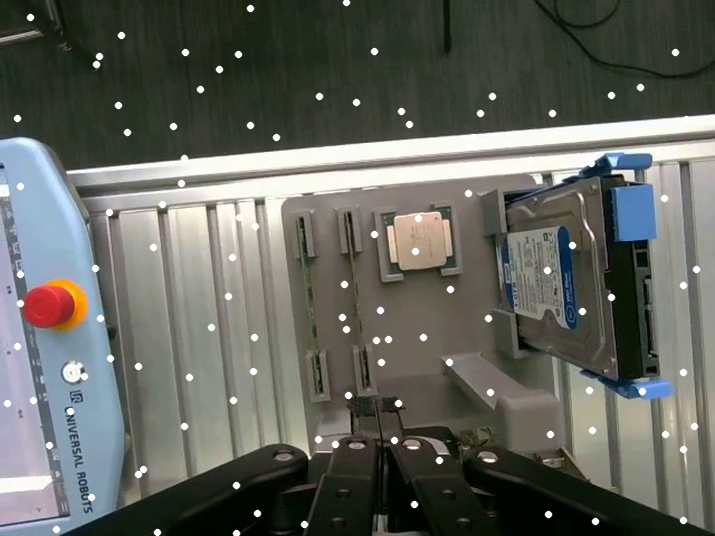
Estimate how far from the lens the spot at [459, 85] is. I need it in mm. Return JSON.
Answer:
{"value_mm": 1216}
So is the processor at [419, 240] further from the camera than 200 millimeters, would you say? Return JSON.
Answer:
{"value": true}
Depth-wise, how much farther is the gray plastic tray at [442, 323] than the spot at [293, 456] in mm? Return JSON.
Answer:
{"value_mm": 257}
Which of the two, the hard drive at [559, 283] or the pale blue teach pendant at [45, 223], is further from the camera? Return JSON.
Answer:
{"value": "pale blue teach pendant"}
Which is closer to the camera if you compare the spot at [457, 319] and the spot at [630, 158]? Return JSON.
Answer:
{"value": "spot at [630, 158]"}
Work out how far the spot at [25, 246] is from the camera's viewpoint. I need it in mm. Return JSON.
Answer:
{"value_mm": 312}
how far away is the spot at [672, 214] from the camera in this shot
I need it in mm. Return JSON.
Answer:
{"value_mm": 372}
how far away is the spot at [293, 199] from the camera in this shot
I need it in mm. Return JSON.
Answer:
{"value_mm": 354}
